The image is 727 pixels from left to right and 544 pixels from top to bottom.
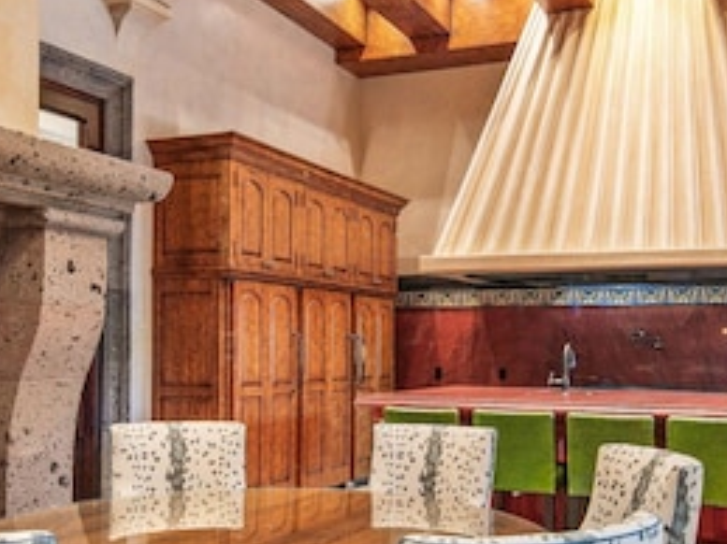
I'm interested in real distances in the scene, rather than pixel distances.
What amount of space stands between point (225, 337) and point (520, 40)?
3.41 m

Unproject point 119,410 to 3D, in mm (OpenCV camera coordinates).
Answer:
(-1393, 807, 5298)

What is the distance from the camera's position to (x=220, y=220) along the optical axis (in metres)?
5.48

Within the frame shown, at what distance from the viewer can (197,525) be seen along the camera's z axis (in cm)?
242

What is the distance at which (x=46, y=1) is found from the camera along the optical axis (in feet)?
16.5

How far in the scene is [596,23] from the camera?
6.73 metres

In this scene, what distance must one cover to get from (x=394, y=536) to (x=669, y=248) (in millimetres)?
4194

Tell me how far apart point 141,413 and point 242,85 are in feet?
8.25

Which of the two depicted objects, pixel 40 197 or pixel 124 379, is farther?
pixel 124 379

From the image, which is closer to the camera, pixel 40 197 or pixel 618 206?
pixel 40 197

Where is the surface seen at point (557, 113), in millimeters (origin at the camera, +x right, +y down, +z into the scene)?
(1413, -1135, 6734)

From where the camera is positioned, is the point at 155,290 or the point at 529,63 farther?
the point at 529,63

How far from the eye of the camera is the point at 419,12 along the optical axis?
7181mm

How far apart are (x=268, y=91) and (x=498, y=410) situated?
3.47 meters

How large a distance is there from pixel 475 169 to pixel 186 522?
4702 mm

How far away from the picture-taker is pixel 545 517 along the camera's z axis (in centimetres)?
471

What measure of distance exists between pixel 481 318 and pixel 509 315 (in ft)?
0.79

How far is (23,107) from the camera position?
11.8ft

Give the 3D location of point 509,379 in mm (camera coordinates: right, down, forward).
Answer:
(1236, 921, 7661)

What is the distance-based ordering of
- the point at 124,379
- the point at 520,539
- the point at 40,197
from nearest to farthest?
1. the point at 520,539
2. the point at 40,197
3. the point at 124,379

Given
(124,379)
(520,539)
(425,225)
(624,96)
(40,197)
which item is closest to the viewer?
(520,539)

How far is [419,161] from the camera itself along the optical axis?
8.18m

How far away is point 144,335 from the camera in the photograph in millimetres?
5590
